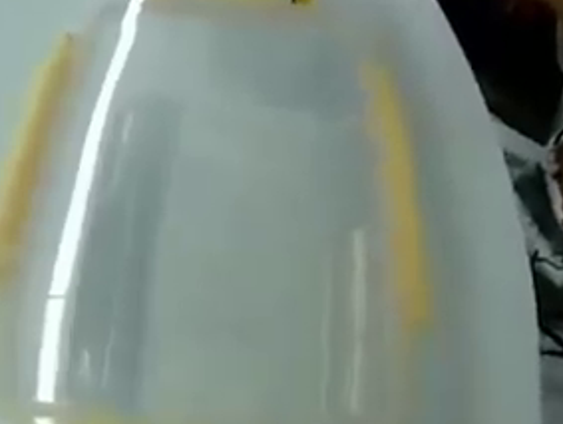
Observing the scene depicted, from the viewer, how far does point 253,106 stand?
253 millimetres

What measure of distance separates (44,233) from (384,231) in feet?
0.596

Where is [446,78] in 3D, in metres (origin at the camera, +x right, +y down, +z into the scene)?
(0.137, -0.110, 0.312)

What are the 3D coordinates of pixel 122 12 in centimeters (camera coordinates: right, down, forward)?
(-11.1, -15.7, 28.0)

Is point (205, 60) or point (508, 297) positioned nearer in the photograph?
point (508, 297)

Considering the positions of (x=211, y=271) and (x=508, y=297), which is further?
(x=508, y=297)

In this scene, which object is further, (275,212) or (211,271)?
(275,212)

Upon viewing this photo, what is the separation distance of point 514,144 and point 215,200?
52.2cm

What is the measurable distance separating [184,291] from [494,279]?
0.184 meters

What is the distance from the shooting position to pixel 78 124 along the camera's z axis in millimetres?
225

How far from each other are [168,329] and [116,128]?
0.122 meters

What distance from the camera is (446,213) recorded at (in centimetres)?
24.7

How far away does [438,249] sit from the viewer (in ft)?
0.765

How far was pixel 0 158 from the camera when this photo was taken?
8.10 inches

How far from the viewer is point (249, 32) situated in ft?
0.942

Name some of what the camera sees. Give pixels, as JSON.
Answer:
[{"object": "clear storage box", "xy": [213, 235]}]

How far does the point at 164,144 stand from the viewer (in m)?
0.228

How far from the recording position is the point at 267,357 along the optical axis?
0.185m
